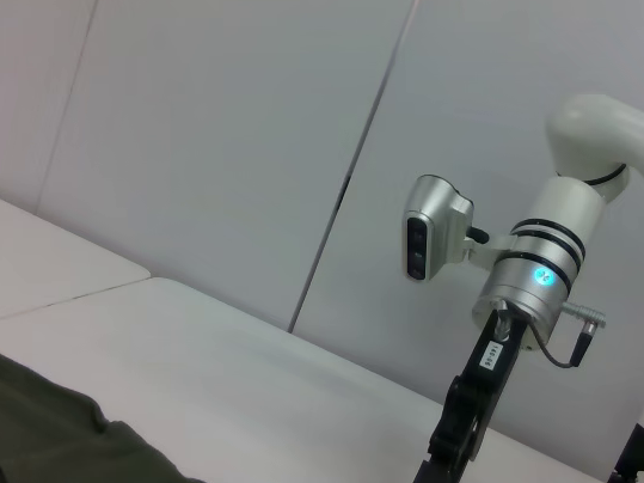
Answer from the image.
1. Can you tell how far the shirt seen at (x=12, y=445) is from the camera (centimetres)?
46.2 centimetres
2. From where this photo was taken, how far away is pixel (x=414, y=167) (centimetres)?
84.0 centimetres
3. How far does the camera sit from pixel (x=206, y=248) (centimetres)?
91.8 centimetres
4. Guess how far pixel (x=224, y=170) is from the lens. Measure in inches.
35.4 inches
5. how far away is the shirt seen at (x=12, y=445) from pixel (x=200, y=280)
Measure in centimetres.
47.1 centimetres
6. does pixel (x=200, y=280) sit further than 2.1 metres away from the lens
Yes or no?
no
